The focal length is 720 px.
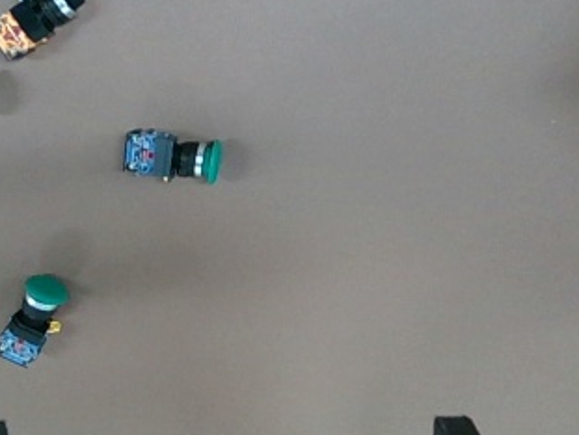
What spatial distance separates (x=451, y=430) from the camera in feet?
0.481

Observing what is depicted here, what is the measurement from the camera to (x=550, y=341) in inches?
26.92

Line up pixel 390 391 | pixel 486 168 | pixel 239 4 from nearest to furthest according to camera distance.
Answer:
pixel 239 4, pixel 486 168, pixel 390 391

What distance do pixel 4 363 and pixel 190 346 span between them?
17.4 centimetres

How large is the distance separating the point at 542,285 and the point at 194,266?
317 millimetres

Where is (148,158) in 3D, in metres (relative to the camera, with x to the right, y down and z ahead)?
(-0.117, -0.049, 0.592)

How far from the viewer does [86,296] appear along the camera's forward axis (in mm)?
655

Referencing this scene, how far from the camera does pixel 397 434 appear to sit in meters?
0.705

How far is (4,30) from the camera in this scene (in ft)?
1.840

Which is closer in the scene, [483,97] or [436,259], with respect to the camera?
[483,97]

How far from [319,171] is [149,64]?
172 mm

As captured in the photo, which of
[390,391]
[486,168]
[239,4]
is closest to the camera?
[239,4]

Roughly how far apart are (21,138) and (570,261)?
19.70 inches

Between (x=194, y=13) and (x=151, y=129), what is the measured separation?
0.105m

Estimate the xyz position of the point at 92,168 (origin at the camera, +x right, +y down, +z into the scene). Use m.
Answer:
(-0.172, -0.043, 0.621)

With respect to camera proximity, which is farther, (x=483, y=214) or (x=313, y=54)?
(x=483, y=214)

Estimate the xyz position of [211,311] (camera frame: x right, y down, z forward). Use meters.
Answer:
(-0.072, 0.085, 0.663)

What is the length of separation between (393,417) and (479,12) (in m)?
0.381

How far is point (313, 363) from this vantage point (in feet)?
2.235

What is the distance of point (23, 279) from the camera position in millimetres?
648

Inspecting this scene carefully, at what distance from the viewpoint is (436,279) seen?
2.173ft

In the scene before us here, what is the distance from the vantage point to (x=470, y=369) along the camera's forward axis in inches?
27.12

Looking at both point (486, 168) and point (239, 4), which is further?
point (486, 168)
